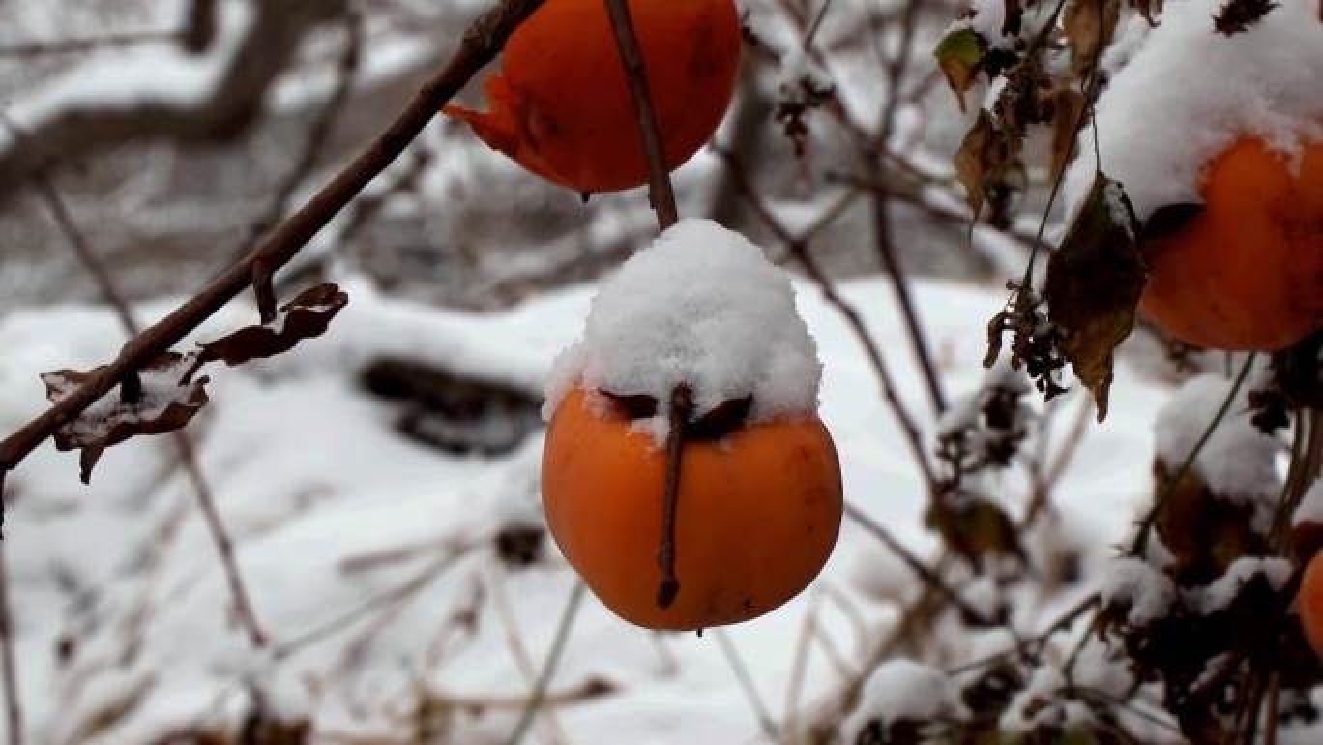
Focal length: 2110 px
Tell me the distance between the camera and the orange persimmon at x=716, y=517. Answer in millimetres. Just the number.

470

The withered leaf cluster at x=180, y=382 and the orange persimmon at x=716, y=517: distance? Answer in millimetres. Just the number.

130

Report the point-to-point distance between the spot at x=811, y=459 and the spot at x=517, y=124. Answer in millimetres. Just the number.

127

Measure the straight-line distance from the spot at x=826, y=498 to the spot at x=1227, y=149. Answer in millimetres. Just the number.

155

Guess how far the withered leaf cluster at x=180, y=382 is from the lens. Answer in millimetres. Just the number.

493

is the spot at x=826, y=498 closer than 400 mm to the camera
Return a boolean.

False

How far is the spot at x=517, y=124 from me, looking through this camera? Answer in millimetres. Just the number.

543

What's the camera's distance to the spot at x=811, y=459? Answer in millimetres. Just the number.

479

